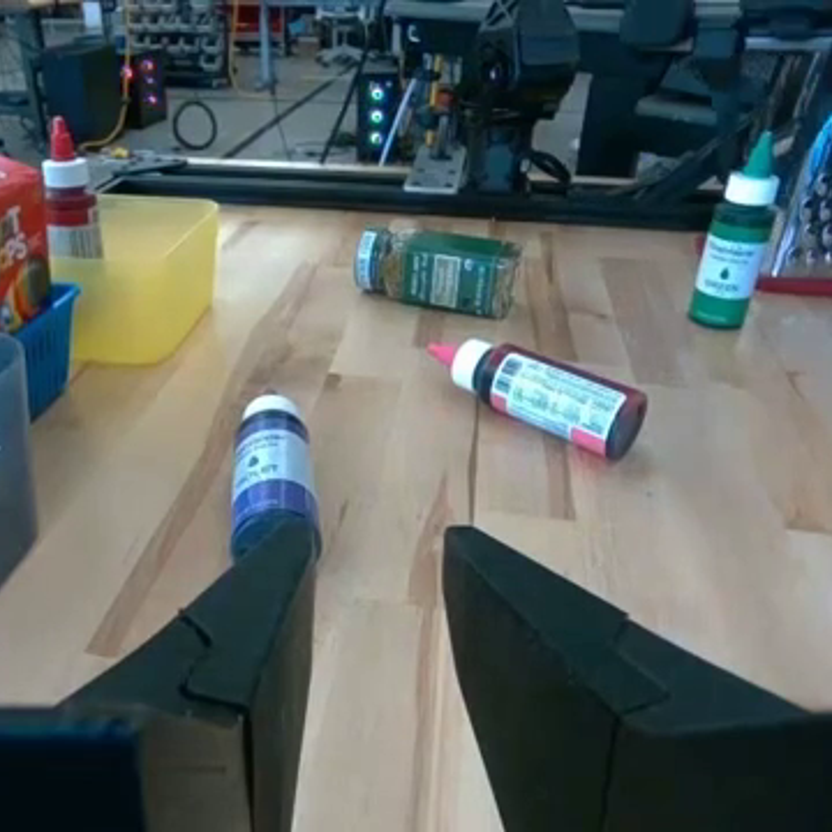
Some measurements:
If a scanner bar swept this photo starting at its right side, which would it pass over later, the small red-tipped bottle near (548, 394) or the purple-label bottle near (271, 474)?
The purple-label bottle

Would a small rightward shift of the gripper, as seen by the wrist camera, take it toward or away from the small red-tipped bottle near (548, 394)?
Toward

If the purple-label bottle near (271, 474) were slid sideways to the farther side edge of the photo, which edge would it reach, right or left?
Right

